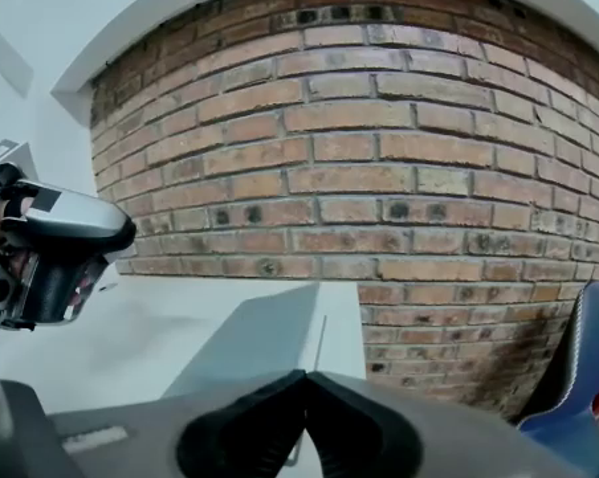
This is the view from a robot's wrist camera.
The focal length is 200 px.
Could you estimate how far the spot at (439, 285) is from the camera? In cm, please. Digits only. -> 37.7
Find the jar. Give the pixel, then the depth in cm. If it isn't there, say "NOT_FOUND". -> NOT_FOUND
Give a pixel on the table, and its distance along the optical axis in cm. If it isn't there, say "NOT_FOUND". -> (127, 325), 28.6 cm
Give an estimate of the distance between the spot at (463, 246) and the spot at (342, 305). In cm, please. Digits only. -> 28.5
